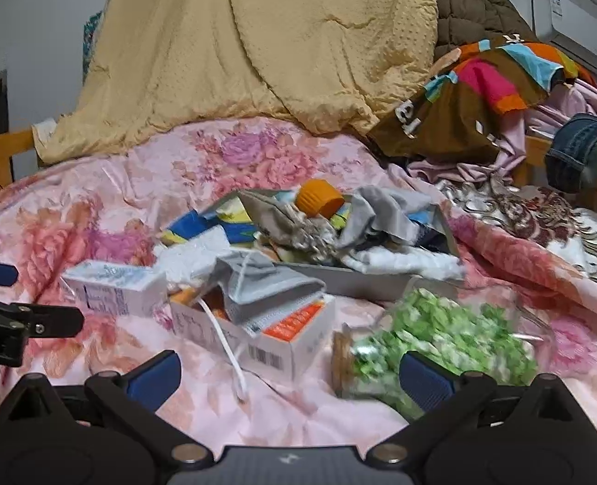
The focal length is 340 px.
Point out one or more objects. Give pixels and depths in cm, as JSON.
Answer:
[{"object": "white sock", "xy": [405, 260], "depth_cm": 31.7}, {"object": "grey cloth", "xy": [383, 213], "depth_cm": 33.7}, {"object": "grey face mask", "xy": [260, 284], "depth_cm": 25.8}, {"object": "white strap", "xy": [226, 343], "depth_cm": 24.0}, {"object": "orange-and-white box", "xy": [286, 333], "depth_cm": 24.3}, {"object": "shallow tray", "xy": [359, 276], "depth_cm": 33.4}]

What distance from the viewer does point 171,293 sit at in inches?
13.63

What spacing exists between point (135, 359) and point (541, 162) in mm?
702

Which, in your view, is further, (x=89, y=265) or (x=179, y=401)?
(x=89, y=265)

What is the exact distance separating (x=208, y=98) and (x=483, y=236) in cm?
77.3

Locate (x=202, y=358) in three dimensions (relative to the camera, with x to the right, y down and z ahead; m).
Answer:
(-0.080, 0.095, 0.263)

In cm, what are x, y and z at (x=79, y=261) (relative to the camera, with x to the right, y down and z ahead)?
(-27.8, 1.9, 37.0)

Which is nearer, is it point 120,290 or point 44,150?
point 120,290

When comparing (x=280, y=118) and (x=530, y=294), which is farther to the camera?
(x=280, y=118)

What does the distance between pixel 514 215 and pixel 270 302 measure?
376mm

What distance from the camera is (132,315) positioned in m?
0.30

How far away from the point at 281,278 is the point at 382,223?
0.408 feet

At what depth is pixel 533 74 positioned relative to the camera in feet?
1.73

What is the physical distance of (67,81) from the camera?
44.45 inches

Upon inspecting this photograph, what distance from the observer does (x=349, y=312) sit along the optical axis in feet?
1.05

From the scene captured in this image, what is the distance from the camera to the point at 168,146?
0.77 meters

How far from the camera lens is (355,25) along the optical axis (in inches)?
38.46

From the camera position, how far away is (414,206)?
1.196ft
